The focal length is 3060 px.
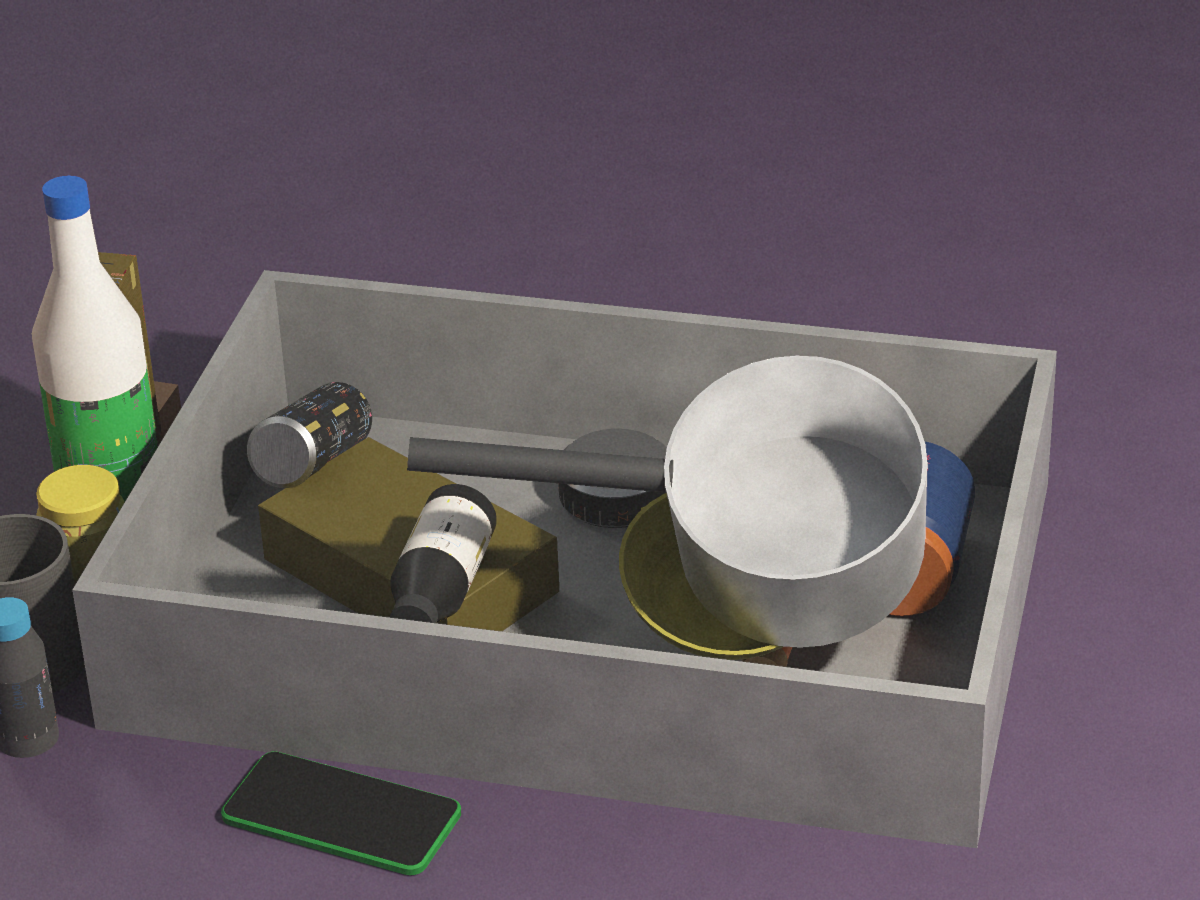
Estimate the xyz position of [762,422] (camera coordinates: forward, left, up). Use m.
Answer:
(2.075, -0.110, 0.019)

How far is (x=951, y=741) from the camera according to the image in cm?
190.9

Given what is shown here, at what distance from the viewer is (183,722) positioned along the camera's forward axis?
2.054m

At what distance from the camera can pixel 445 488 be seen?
6.941ft

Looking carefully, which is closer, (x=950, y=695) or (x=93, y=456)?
(x=950, y=695)

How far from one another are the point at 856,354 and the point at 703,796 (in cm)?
40.1

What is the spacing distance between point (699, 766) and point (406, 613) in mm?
221

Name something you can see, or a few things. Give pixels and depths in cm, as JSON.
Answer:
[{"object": "pot", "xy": [766, 495], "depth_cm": 207.2}, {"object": "bottle", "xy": [442, 554], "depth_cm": 205.0}]

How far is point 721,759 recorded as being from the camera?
196.2cm

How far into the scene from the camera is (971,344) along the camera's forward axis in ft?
7.255

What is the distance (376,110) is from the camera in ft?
9.074

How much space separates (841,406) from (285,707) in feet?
1.384

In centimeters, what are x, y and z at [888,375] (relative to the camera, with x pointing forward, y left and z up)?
(223.2, -21.1, 5.4)

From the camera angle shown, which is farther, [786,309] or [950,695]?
[786,309]

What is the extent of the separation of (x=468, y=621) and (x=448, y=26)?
94.3cm

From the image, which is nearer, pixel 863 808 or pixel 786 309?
pixel 863 808

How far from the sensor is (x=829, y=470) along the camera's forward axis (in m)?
2.078

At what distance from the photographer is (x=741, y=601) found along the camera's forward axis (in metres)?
1.978
